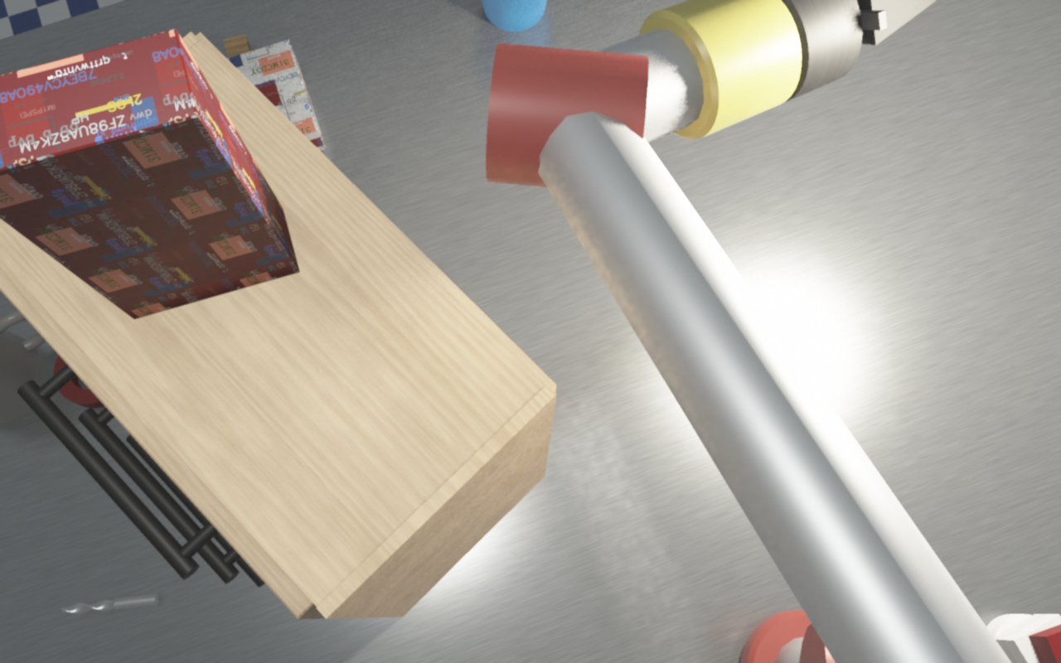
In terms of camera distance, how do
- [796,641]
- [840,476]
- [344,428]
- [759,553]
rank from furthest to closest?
1. [759,553]
2. [796,641]
3. [344,428]
4. [840,476]

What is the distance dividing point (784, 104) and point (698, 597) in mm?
444

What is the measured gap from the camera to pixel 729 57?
0.578 metres

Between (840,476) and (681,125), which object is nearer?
(840,476)

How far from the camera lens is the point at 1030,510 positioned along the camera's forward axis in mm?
908

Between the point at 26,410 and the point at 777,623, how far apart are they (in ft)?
2.091

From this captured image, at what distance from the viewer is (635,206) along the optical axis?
0.510 meters

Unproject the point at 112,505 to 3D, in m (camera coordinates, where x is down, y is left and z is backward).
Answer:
(0.143, 0.344, -0.905)

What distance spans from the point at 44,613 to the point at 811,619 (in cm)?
68.7

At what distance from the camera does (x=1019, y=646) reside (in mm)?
818

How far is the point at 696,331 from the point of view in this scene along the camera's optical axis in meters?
0.473

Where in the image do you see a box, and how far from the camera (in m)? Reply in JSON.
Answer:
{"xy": [138, 177], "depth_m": 0.433}

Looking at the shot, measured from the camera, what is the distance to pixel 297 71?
0.959 meters

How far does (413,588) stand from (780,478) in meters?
0.400

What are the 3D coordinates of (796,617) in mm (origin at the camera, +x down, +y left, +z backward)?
(221, -206, -851)

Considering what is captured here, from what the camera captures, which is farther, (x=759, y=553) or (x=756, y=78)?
(x=759, y=553)

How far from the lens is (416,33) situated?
1.013 meters

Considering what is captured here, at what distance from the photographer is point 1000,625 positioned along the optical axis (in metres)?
0.861
